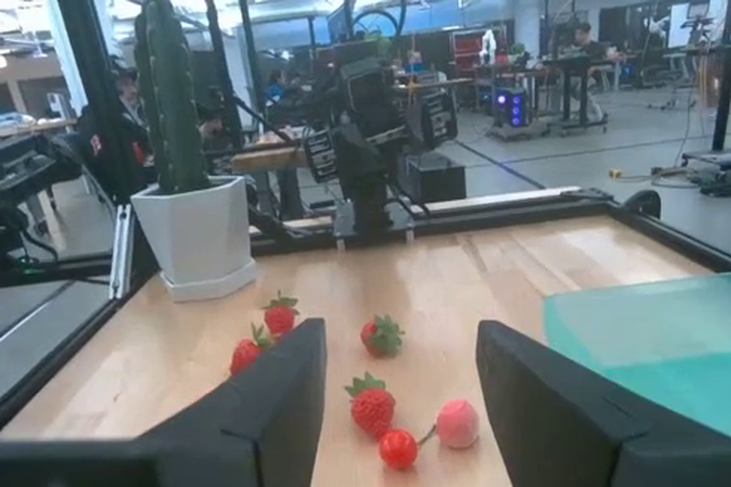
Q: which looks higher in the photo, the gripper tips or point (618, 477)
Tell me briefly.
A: The gripper tips are higher in the photo.
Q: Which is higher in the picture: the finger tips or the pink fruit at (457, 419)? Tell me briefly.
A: The finger tips are higher in the picture.
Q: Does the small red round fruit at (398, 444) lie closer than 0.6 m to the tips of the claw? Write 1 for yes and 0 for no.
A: 1
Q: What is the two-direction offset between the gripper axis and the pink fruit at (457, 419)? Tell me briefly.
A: It's 0.054 m to the right and 0.157 m down.
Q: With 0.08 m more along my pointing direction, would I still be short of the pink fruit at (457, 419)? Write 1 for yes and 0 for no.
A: 1
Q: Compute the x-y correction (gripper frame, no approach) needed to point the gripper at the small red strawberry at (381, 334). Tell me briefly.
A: Go 0.007 m to the right and 0.159 m down.
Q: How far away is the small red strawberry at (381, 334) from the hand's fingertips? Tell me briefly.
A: I estimate 0.341 m.
